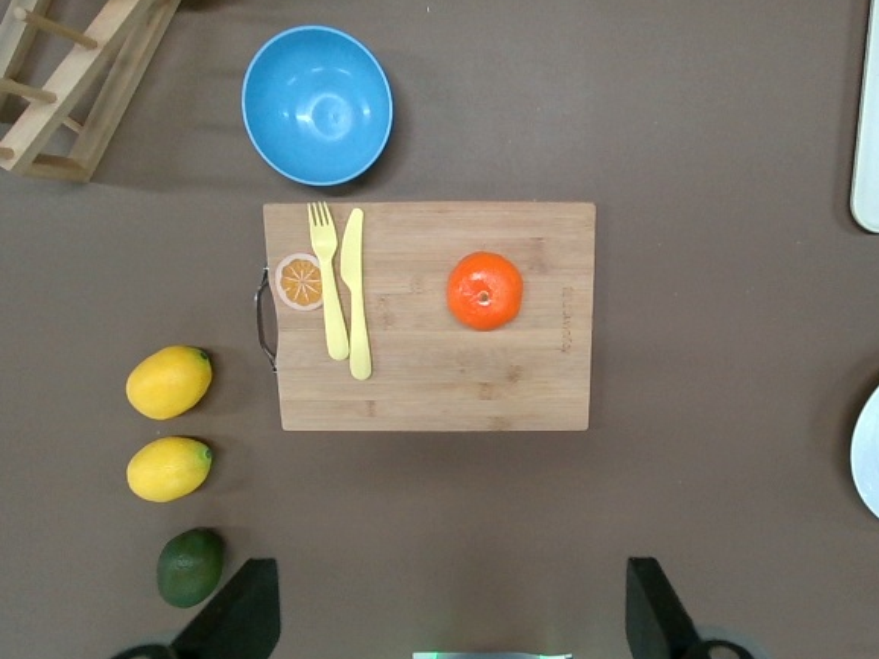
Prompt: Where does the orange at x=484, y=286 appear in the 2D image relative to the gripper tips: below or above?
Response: The orange at x=484, y=286 appears above the gripper tips in the 2D image.

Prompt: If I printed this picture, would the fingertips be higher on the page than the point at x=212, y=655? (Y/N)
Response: Y.

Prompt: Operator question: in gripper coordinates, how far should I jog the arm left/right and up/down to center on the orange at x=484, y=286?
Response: It's 3 millimetres right and 84 millimetres up.

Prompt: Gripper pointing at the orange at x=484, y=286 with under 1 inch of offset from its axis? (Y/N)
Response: N.

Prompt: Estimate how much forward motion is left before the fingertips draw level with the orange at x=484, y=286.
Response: 393 millimetres or so.

